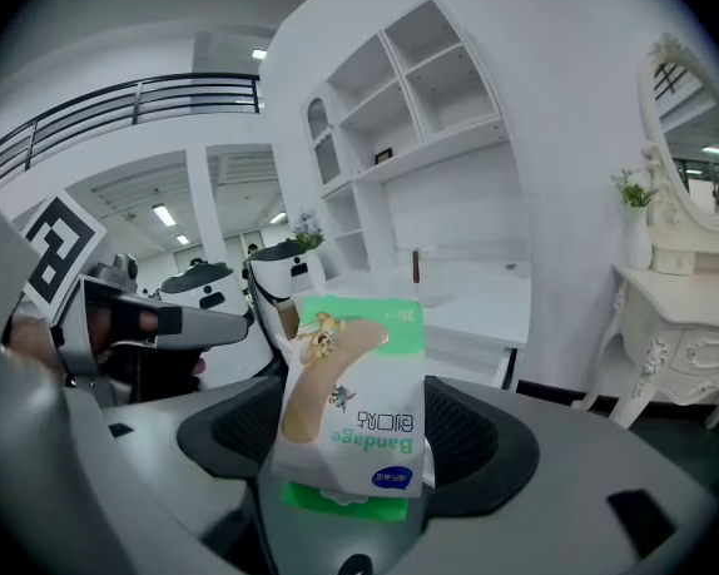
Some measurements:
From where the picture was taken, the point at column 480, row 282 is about 0.577 m away.
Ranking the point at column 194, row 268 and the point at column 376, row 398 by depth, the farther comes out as the point at column 194, row 268.
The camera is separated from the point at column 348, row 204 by 1.216 m.
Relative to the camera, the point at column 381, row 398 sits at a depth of 0.077 m.
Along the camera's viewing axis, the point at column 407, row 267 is 1.035 m out.
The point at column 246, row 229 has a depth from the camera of 4.037 m.
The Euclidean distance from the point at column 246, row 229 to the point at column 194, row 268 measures 3.743 m.
